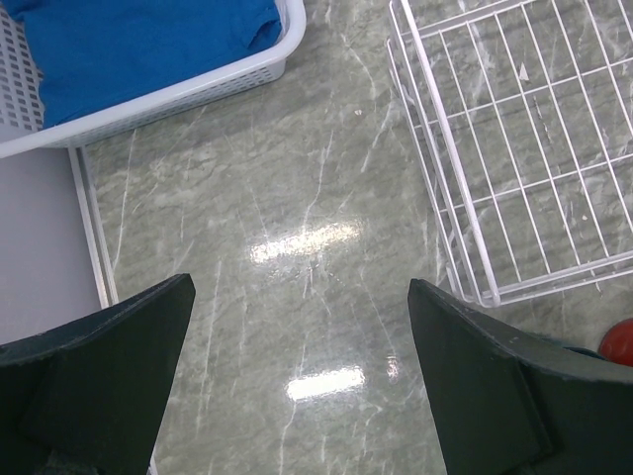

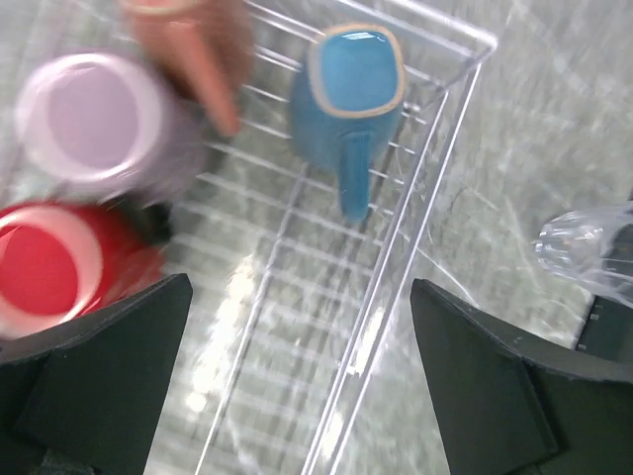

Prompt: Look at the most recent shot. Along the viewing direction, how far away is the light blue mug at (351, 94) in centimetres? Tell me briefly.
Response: Depth: 20.4 centimetres.

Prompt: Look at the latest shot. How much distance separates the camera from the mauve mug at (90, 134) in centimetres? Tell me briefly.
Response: Around 21.5 centimetres.

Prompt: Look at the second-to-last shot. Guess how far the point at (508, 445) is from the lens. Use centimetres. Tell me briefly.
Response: 7.4 centimetres.

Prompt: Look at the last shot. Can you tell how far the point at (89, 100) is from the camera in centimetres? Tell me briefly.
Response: Roughly 21.5 centimetres from the viewpoint.

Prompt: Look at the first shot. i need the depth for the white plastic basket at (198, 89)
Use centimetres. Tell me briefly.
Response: Looks like 34.0 centimetres.

